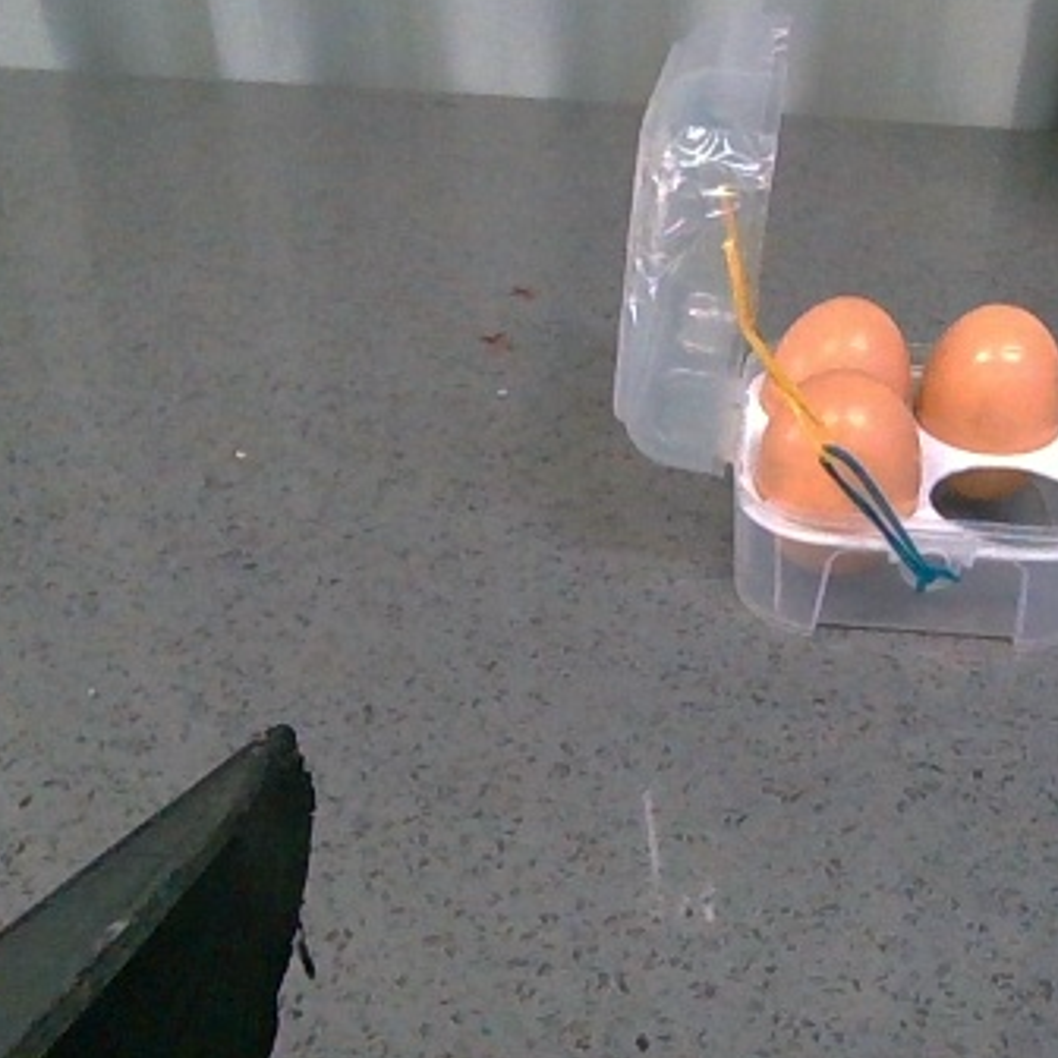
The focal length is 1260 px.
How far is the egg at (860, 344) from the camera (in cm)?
34.8
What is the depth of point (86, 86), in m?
0.747
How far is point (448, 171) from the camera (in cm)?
64.1
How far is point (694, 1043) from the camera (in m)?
0.226
